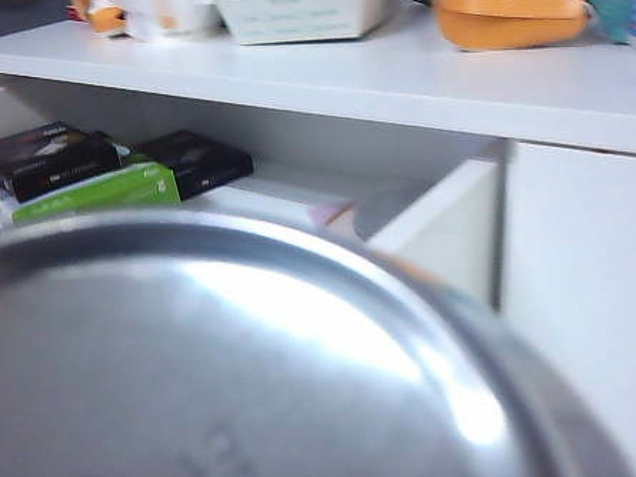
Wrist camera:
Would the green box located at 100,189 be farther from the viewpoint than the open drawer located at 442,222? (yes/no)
yes
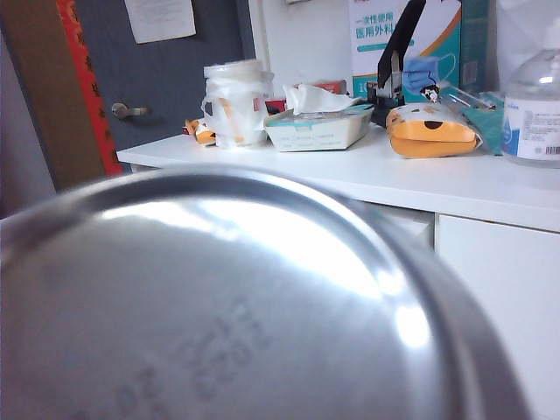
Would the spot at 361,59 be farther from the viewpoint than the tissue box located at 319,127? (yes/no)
yes
